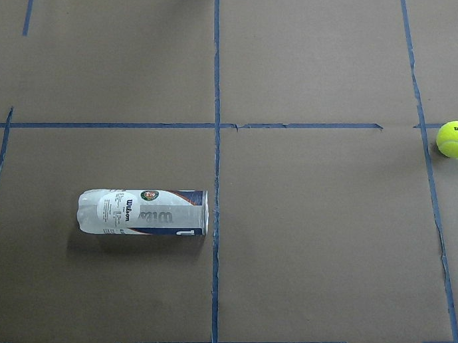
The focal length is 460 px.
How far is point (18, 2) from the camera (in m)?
0.995
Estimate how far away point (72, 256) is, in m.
0.804
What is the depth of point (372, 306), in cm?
78.2
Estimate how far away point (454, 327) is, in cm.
76.8
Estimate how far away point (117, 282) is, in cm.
79.2
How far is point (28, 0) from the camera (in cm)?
99.4
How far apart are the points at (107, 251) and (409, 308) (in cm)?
52.5
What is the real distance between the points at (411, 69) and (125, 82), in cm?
57.8
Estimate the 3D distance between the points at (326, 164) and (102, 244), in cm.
43.2
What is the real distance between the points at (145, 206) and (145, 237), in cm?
7.9
